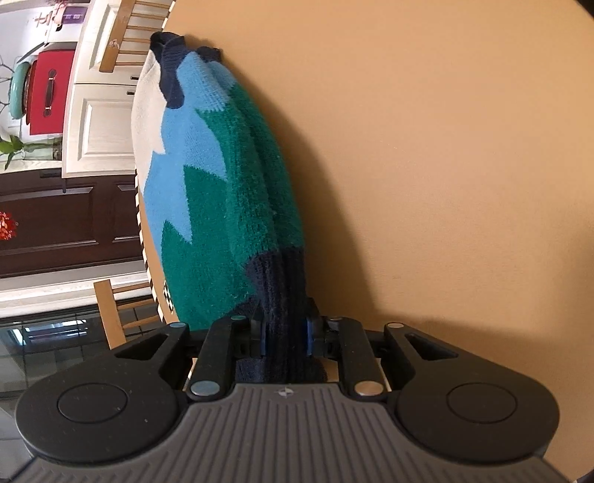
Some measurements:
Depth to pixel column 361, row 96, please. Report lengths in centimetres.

15.4 centimetres.

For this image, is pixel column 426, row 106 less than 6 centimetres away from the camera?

No.

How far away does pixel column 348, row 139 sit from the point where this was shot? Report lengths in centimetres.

16.6 centimetres.

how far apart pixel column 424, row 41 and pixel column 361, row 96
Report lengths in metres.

0.058 metres.

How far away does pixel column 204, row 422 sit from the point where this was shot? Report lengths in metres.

0.049 metres.

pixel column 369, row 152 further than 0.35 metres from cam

No.

